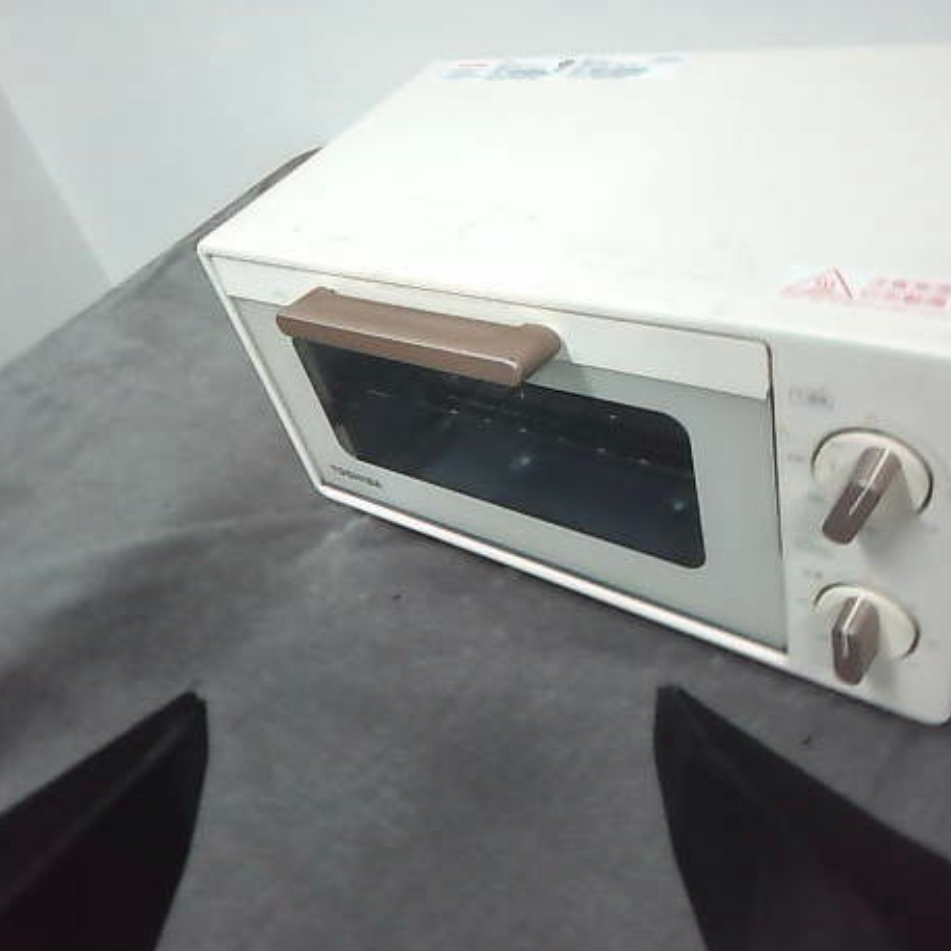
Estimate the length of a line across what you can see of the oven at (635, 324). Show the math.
Real size ≈ 27.5 cm
Edges: (635, 57), (635, 611)
Size in pixels = 611 − 57 = 554 px
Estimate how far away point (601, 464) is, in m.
0.426
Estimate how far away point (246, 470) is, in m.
0.663
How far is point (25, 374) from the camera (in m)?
0.865
